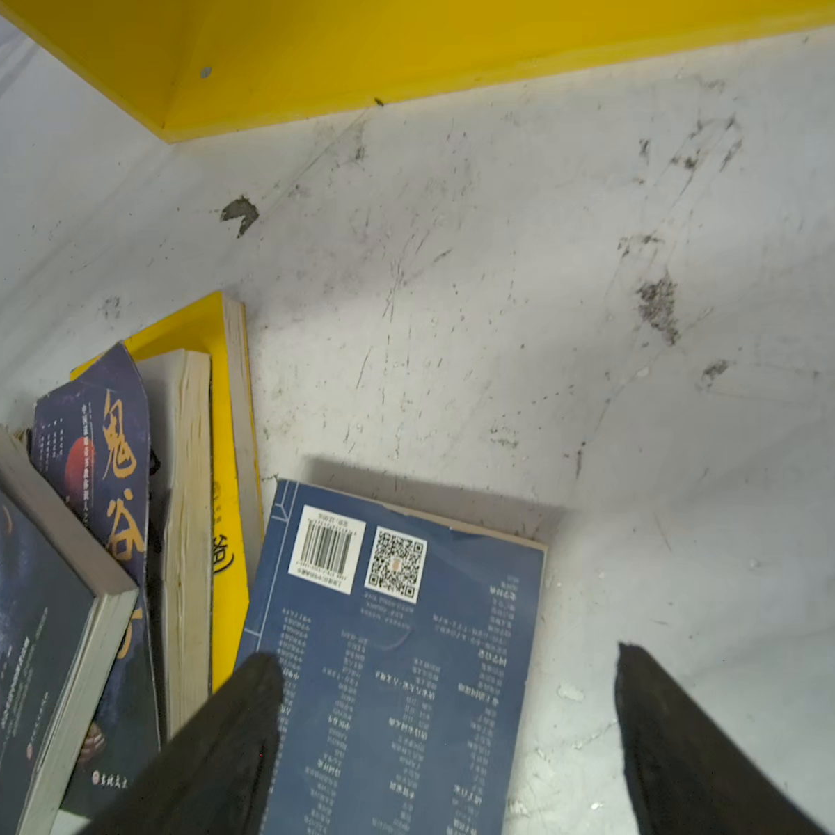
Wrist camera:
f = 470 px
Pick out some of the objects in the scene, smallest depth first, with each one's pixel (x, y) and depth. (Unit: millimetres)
dark blue book: [401, 639], 195 mm
black book: [177, 383], 243 mm
dark blue book: [91, 440], 262 mm
yellow book: [213, 325], 267 mm

